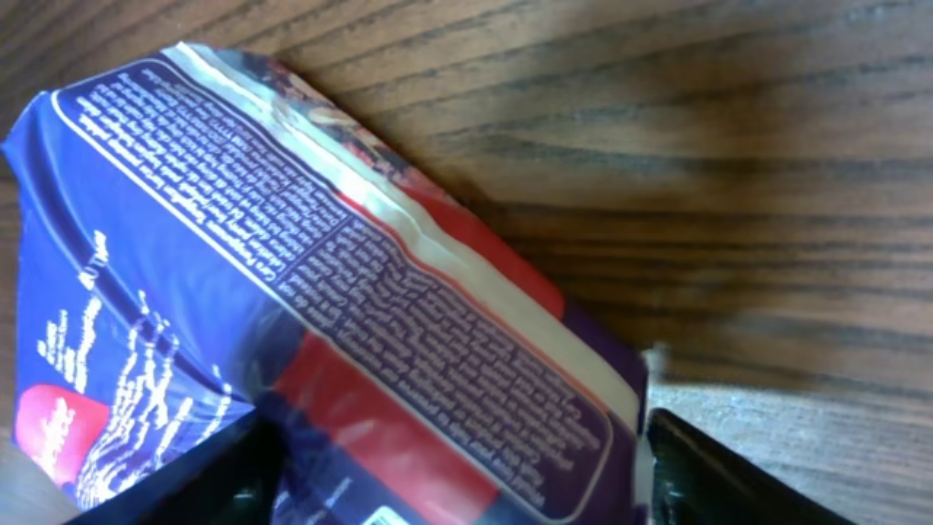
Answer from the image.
Question: Relative to my gripper, is the packet at (260, 274) on the left or the right?
Answer: left

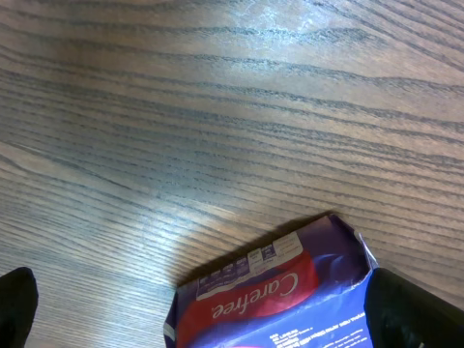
Question: Relative to my gripper, is the packet at (281, 300) on the left or the right?
Answer: right

